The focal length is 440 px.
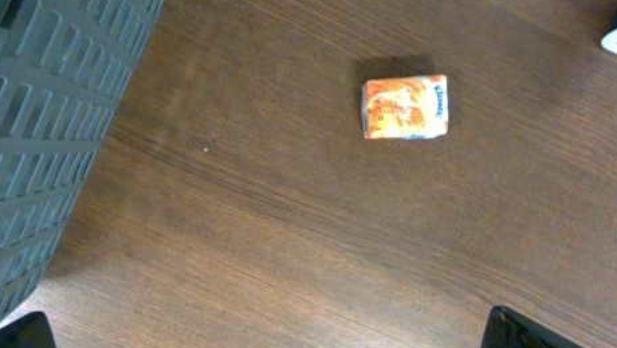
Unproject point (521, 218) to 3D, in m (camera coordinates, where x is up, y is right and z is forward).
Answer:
(-0.044, 0.209, 0.448)

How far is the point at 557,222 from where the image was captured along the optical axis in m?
0.45

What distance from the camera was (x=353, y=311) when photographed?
0.43 m

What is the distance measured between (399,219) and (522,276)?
0.452ft

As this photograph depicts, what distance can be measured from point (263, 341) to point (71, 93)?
28.7 cm

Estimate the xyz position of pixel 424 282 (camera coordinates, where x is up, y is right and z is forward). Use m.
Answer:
(-0.107, 0.113, 0.437)

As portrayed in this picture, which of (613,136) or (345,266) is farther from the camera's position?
(613,136)

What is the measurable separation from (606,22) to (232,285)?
1.476 feet

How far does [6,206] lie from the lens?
0.23 metres

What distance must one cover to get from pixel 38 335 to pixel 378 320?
0.39 meters

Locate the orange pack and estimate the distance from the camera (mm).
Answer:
(405, 108), 405 mm

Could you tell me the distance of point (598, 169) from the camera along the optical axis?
456mm

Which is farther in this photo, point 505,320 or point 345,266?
point 345,266

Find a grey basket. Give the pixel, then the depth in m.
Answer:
[2,139], 0.198 m

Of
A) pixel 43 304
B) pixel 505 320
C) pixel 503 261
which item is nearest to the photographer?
pixel 505 320

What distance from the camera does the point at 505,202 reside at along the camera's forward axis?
44.5 cm

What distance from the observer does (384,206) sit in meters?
0.43

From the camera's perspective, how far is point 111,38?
0.966ft

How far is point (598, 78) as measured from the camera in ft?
1.49
